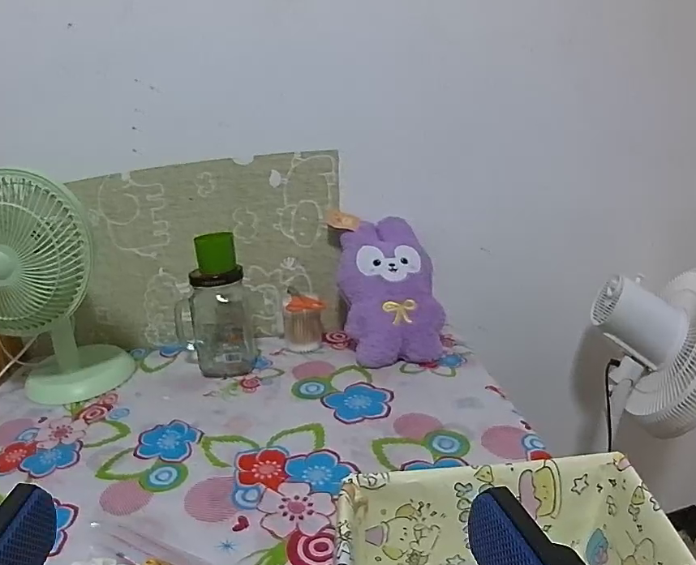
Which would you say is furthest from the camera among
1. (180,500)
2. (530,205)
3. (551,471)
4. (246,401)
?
(530,205)

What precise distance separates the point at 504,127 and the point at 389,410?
1.607 feet

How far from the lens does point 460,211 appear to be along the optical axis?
776mm

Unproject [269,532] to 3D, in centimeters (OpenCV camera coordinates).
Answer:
(-5.8, 19.9, 35.9)

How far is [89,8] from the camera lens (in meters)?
0.609

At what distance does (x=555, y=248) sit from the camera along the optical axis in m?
0.814

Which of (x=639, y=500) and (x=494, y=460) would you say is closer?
(x=639, y=500)

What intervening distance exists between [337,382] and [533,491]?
0.361m

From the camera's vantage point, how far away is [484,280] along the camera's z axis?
0.810 m

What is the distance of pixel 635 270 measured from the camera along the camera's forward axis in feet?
2.784

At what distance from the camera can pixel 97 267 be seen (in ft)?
2.341

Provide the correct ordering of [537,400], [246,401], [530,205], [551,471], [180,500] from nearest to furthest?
[551,471], [180,500], [246,401], [530,205], [537,400]

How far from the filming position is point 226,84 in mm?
678

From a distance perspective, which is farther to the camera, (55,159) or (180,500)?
(55,159)

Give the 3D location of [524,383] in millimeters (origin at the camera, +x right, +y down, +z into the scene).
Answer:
(330, 176, 871)

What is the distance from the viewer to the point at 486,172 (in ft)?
2.514

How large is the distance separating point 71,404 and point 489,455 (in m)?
0.514

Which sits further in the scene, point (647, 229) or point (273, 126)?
point (647, 229)

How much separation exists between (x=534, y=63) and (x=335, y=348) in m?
0.569

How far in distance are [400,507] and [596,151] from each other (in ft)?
2.437

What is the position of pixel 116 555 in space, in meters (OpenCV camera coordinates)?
(-0.170, 0.204, 0.305)

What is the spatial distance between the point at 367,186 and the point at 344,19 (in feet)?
0.856

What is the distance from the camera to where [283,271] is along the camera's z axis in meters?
0.761
